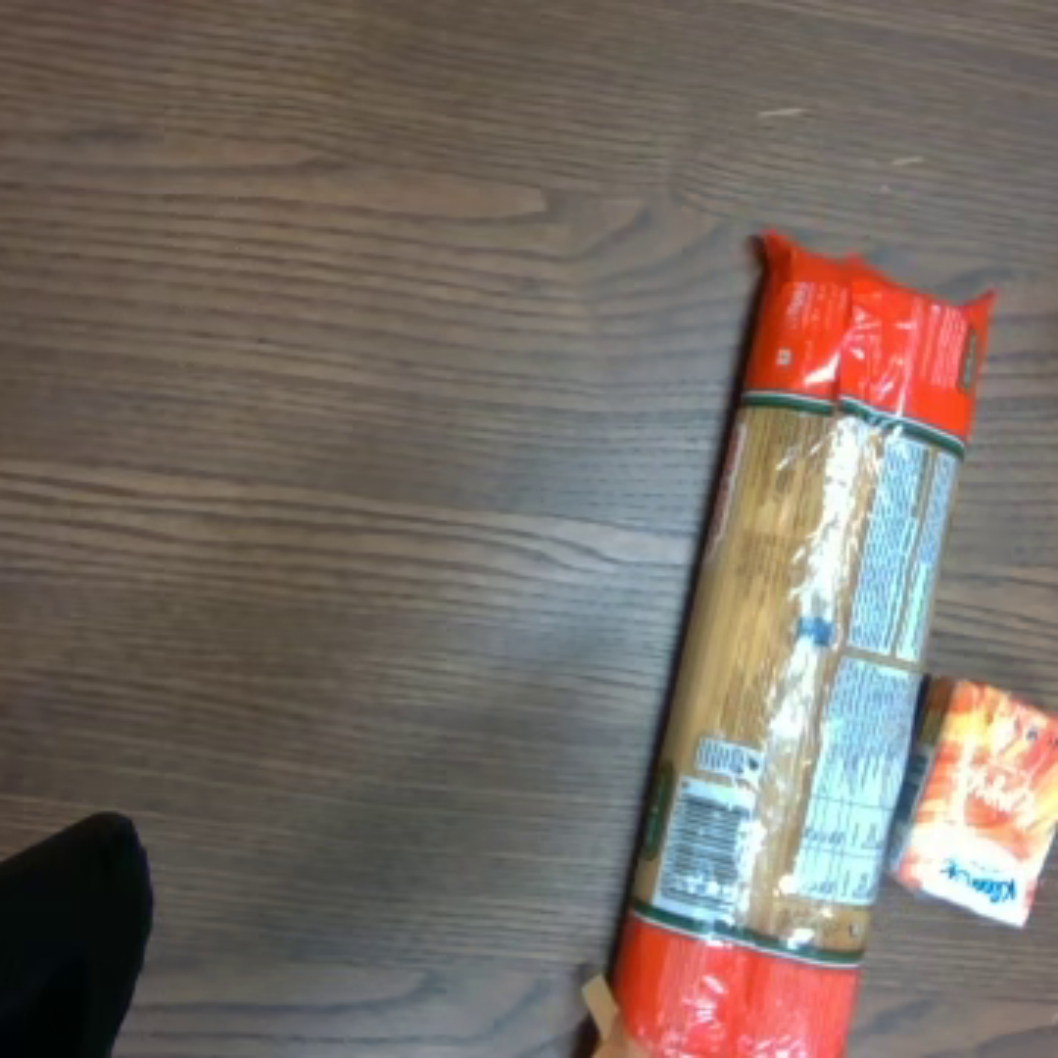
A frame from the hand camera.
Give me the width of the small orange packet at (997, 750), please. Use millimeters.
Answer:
About 56 mm, judging by the image.
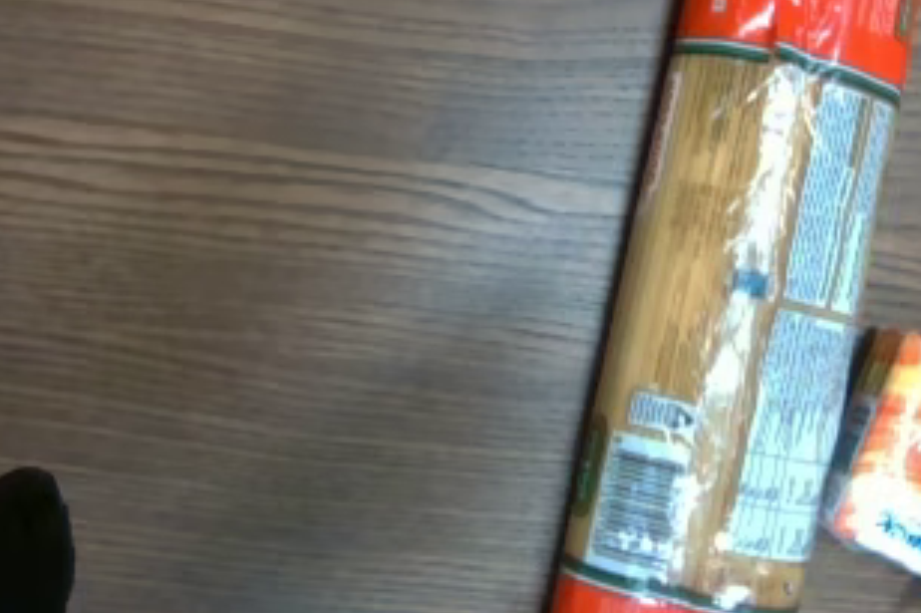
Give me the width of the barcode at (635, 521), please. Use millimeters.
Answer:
About 24 mm, judging by the image.
